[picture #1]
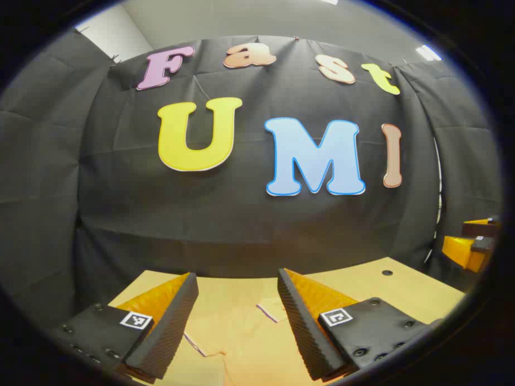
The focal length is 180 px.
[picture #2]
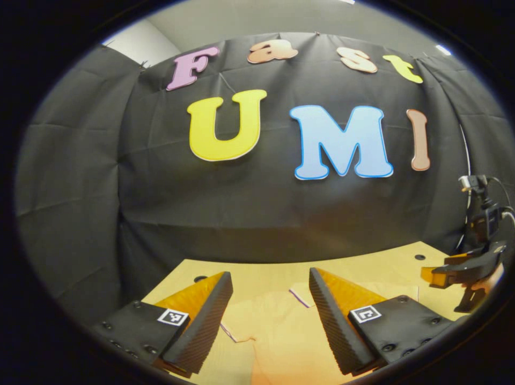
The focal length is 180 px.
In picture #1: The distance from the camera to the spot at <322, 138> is 65.9 cm.
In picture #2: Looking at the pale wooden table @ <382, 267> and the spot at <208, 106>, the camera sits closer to the pale wooden table @ <382, 267>.
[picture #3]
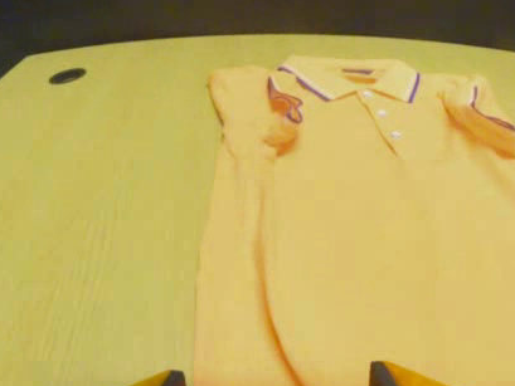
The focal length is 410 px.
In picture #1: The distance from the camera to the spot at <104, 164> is 60.9 cm.
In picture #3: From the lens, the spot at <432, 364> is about 18.7 cm away.
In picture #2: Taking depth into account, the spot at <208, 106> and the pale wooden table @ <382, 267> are 105.5 cm apart.
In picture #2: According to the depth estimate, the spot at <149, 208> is 72.6 cm from the camera.
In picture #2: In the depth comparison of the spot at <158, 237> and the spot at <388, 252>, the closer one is the spot at <388, 252>.
